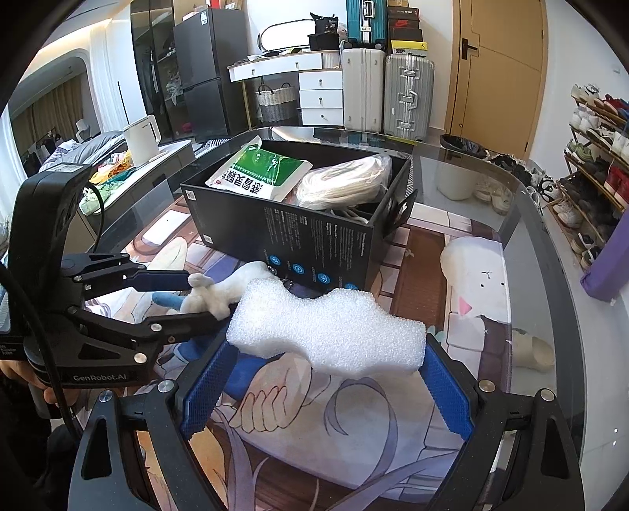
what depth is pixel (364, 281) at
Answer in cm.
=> 16.0 cm
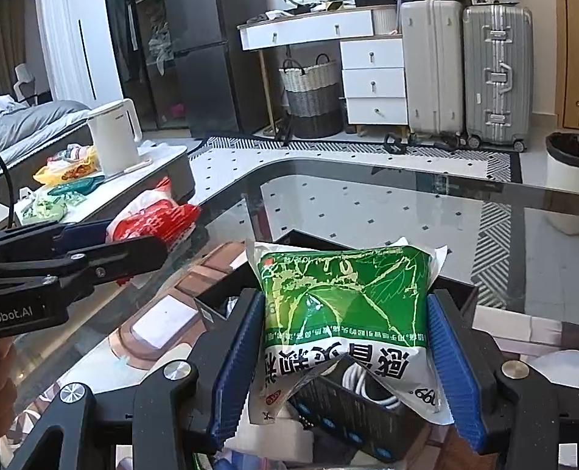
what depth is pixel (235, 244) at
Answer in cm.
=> 48.6 cm
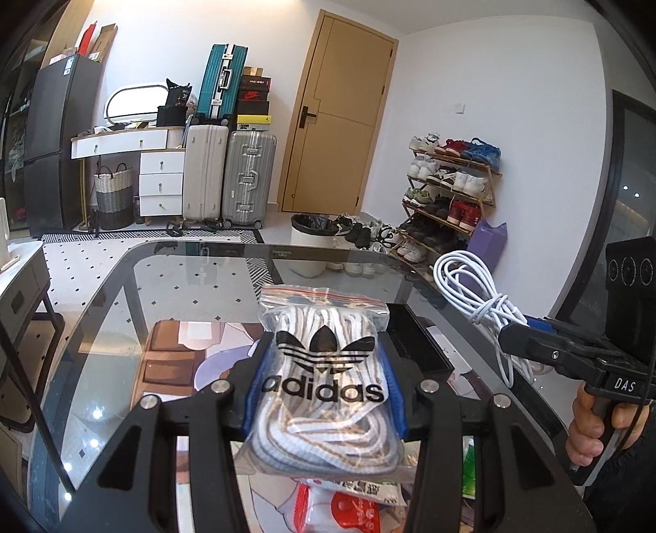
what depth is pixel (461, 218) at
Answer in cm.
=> 139.8 cm
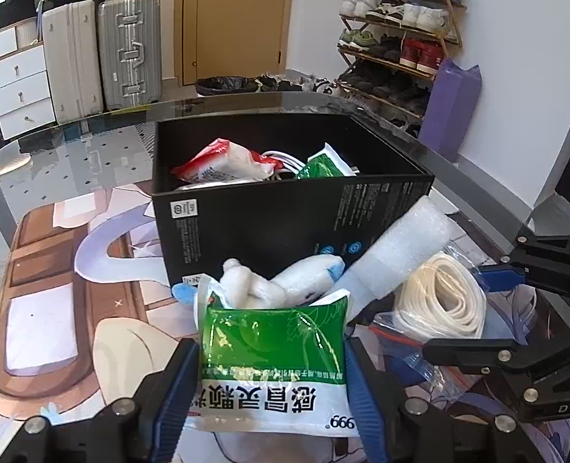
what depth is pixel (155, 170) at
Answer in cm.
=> 16.4 cm
